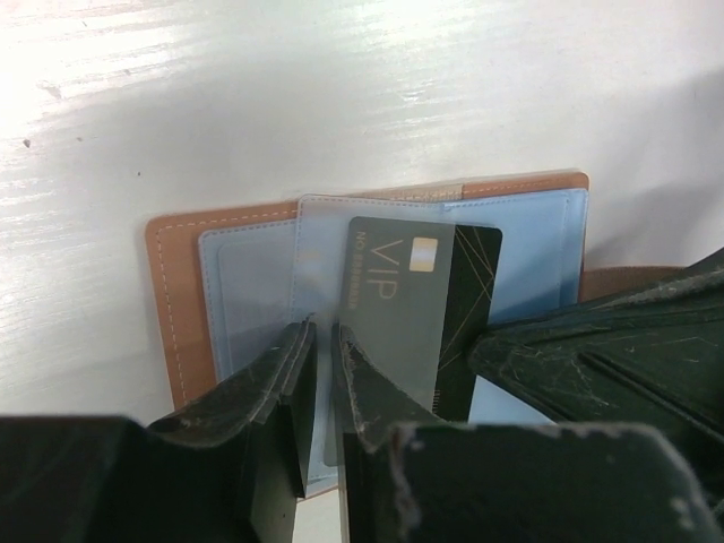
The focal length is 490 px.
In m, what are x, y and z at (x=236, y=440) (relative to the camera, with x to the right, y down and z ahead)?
(-0.016, 0.021, 0.061)

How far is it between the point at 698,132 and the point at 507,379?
14.3 centimetres

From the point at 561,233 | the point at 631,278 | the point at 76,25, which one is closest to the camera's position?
the point at 76,25

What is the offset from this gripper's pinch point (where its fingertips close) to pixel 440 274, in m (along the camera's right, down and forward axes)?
(0.039, -0.017, 0.017)

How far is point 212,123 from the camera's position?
13.0 centimetres

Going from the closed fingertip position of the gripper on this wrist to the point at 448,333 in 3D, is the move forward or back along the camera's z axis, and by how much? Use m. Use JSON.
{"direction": "forward", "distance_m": 0.023}

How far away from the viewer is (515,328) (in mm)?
166

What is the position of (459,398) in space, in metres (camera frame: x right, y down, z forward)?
(0.035, 0.047, 0.181)

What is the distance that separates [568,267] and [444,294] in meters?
0.06

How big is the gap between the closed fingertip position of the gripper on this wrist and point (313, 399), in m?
0.02

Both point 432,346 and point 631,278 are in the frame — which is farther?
point 631,278

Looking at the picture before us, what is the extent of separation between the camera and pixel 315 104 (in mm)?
141

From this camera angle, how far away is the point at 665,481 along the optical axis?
1.23 inches

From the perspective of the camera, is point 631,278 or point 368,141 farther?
point 631,278

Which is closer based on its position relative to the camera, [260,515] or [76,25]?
[260,515]

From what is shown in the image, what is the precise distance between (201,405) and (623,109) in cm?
18.9

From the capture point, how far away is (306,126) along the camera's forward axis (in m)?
0.14

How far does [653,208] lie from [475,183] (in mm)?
95

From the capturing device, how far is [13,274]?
0.12 m

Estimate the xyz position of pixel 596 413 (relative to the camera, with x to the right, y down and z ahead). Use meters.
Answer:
(0.073, 0.044, 0.156)

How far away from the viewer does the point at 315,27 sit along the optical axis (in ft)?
0.45

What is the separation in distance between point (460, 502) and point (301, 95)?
0.13 meters

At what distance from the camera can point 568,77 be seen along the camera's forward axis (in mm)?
177

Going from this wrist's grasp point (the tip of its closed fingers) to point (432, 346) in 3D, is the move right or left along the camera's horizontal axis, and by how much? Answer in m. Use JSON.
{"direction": "right", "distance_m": 0.037}

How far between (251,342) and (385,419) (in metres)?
0.08

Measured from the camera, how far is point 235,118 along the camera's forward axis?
5.21 inches

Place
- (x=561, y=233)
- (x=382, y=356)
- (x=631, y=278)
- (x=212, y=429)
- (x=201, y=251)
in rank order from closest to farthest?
1. (x=212, y=429)
2. (x=201, y=251)
3. (x=382, y=356)
4. (x=561, y=233)
5. (x=631, y=278)
